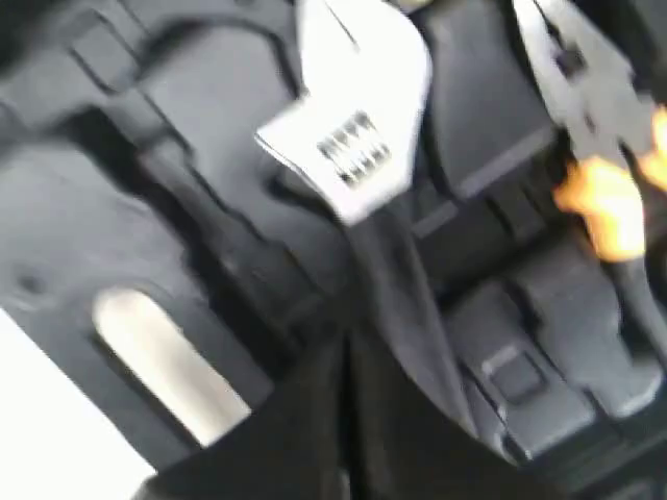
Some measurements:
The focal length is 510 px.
Prompt: Can you measure point (260,222) to point (182,207), in cm? Reply in plain English.
Response: The actual distance between point (260,222) and point (182,207) is close to 2.7 centimetres.

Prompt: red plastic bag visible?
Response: nope

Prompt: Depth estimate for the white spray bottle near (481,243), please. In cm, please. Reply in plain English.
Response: I can't find the white spray bottle in this picture.

